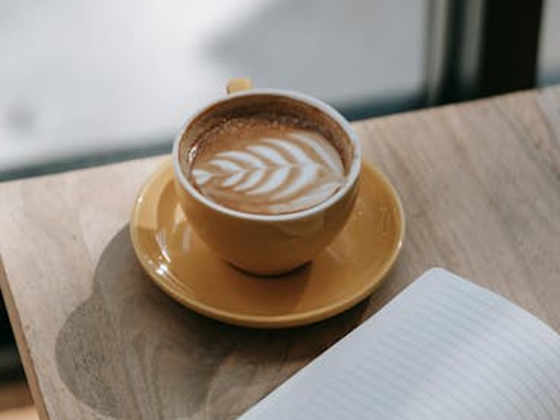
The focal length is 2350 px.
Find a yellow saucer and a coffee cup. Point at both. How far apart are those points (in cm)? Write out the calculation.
Yellow saucer: at (267, 292), depth ≈ 126.6 cm
Coffee cup: at (267, 177), depth ≈ 124.7 cm
Difference in the image plane ≈ 6.1 cm
Depth difference = 126.6 - 124.7 = 1.9 cm
Distance = √(difference in the image plane² + depth difference²) = √(6.1² + 1.9²) = 6.4 cm
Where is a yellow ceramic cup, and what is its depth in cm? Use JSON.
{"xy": [264, 229], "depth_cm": 121.3}
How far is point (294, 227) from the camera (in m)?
1.216
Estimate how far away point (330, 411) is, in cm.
114.9
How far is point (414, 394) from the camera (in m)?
1.155
